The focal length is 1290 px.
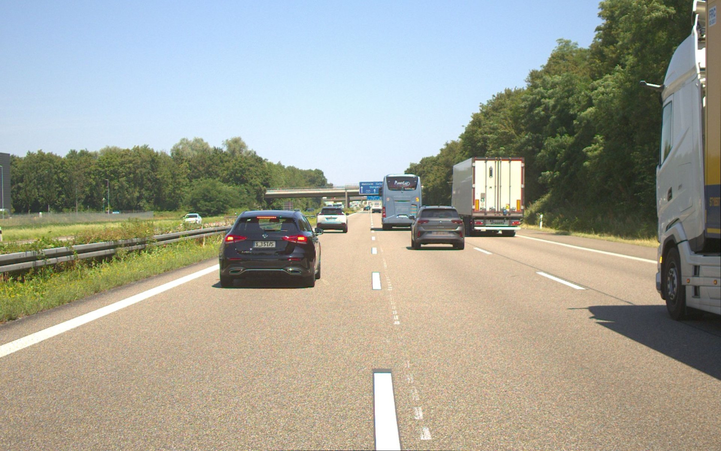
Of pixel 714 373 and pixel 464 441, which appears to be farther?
pixel 714 373

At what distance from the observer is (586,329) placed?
1582 cm

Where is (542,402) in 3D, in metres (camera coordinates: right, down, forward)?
(1.44, 1.41, 10.04)

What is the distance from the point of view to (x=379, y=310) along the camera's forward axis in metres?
18.7

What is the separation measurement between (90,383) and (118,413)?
172cm

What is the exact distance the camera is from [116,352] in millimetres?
13279

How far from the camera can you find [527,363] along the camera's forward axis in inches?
491

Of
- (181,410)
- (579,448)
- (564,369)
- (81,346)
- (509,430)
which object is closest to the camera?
(579,448)

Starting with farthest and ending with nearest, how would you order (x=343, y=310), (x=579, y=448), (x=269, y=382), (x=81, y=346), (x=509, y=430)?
(x=343, y=310) > (x=81, y=346) > (x=269, y=382) > (x=509, y=430) > (x=579, y=448)

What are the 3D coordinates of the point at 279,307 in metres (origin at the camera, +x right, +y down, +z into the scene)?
(-1.18, 1.28, 19.29)

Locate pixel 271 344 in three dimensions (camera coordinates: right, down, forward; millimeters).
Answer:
(-949, 1343, 14123)

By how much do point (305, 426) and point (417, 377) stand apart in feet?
8.87

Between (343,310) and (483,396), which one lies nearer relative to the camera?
(483,396)

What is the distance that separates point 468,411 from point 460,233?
3379cm

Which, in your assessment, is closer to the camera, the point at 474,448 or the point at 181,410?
the point at 474,448

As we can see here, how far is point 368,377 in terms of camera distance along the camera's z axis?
11378 mm

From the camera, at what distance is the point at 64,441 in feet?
27.2

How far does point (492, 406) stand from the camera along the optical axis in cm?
983

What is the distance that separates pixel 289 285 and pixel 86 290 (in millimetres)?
4792

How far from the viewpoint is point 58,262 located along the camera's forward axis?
25.0 meters

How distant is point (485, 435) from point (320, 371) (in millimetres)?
3496

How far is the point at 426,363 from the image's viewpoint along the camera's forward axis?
1240cm

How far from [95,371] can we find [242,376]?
1385 millimetres
